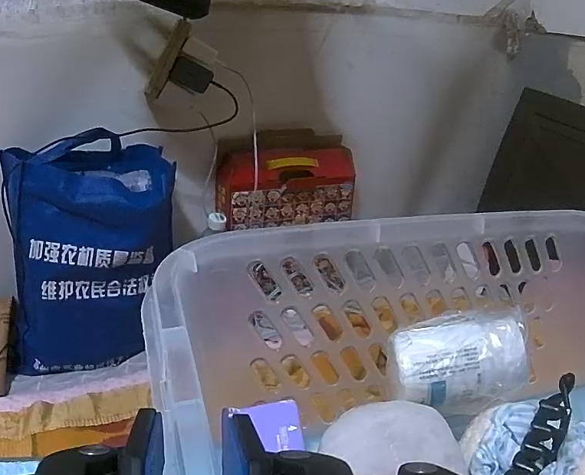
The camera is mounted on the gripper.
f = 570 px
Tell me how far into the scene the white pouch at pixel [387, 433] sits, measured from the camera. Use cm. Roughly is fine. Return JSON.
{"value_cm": 23}
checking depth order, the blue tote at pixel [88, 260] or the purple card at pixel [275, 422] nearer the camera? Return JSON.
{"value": "purple card"}
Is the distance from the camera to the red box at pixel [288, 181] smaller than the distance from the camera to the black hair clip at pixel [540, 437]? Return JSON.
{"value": false}
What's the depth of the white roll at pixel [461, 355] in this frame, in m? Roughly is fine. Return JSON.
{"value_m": 0.26}
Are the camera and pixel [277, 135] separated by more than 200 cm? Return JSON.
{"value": false}
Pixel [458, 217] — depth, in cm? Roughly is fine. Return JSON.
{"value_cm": 29}
